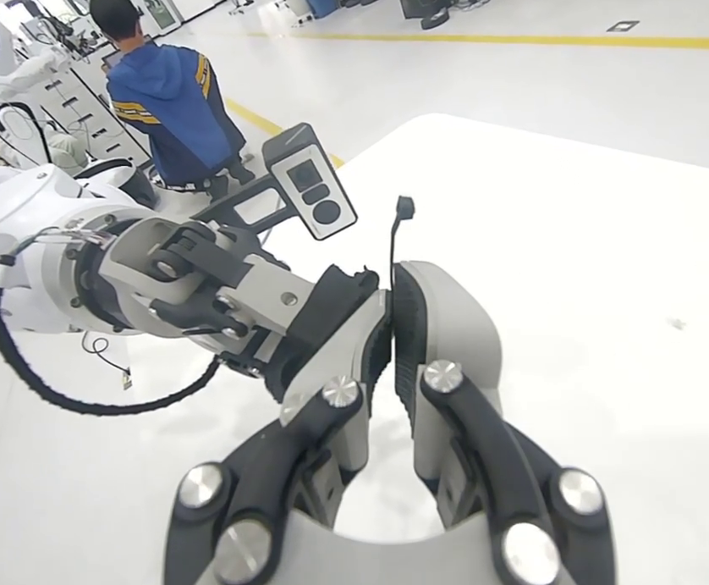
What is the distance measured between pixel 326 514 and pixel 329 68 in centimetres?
394.3

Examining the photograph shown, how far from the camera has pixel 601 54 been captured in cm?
180.2

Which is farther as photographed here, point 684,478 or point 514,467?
point 684,478

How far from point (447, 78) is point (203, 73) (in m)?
1.448

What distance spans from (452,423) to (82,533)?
1.693 meters

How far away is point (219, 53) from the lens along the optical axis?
4964 mm

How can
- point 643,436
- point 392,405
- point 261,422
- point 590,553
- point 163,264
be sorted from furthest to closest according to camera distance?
1. point 261,422
2. point 392,405
3. point 643,436
4. point 163,264
5. point 590,553

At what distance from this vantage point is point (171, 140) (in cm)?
208.4

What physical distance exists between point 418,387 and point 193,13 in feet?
23.778

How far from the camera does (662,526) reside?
19.8 cm

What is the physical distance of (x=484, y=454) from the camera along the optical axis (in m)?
0.069

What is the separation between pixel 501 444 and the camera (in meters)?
0.070

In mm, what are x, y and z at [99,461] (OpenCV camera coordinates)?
(-919, 616, 1491)

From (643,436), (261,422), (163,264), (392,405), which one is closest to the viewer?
(163,264)

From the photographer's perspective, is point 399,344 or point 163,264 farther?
point 163,264

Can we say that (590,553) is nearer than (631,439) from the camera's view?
Yes

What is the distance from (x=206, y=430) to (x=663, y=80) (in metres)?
2.100

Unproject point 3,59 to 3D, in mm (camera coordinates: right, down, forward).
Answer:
(-1841, -1239, 2179)

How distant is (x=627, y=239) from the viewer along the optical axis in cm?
32.1

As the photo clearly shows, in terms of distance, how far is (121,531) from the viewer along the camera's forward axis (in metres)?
1.264

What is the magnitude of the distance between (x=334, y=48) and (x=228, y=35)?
234.6 centimetres

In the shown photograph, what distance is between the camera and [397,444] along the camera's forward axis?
0.961ft

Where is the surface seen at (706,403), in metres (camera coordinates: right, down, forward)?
(0.228, 0.072, 0.223)
